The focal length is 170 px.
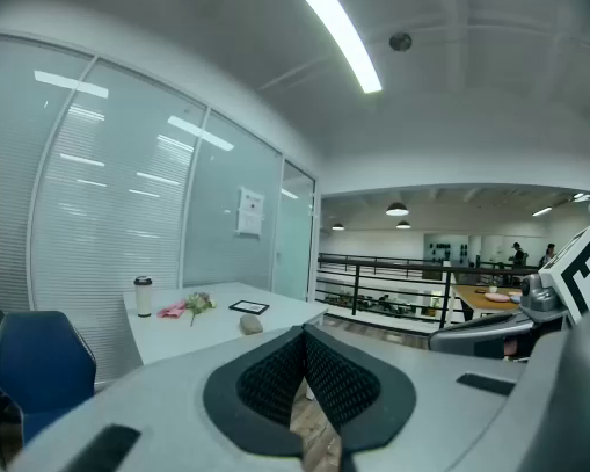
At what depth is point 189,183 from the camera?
1274 millimetres

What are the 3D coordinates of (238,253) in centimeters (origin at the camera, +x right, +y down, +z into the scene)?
(-57.0, 17.4, 170.5)

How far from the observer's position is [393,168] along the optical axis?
7.743 feet

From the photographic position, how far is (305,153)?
2.634 m

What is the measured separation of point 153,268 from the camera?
1062 mm

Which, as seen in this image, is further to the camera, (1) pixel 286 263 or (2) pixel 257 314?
(1) pixel 286 263

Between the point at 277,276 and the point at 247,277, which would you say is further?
the point at 277,276

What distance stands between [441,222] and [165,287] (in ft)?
23.460

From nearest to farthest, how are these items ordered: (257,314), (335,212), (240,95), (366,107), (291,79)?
(257,314) < (240,95) < (291,79) < (366,107) < (335,212)

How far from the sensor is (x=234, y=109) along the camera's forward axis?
1.567 metres

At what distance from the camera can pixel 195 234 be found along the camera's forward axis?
1344 mm

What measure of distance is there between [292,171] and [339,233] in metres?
4.094

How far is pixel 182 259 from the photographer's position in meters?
1.244

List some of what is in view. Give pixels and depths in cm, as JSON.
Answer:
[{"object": "case", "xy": [252, 324], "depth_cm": 68.6}]

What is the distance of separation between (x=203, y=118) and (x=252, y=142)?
596 millimetres

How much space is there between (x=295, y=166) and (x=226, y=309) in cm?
215.2

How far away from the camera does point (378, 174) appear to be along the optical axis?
2488 mm

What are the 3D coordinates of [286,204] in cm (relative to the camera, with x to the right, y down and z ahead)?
(-11.0, -42.8, 236.1)
